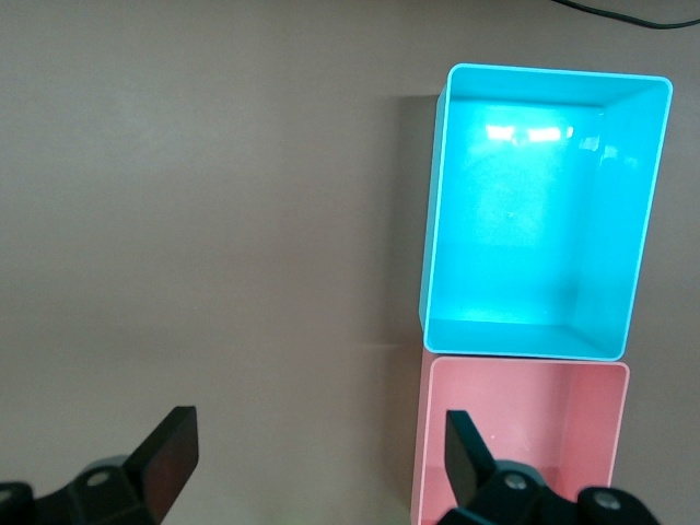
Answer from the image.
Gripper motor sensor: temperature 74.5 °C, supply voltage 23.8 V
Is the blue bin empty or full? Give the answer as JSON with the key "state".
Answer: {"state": "empty"}
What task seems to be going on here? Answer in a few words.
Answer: Unclear, perhaps sorting into bins
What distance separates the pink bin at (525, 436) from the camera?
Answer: Estimated at 624 mm.
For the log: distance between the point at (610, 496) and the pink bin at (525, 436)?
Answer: My estimate is 600 mm.
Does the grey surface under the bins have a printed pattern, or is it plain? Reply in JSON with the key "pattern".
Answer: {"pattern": "plain"}
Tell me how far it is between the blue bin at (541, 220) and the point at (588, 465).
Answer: ~334 mm
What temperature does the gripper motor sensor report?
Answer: The gripper motor temperature is 74.5 °C.
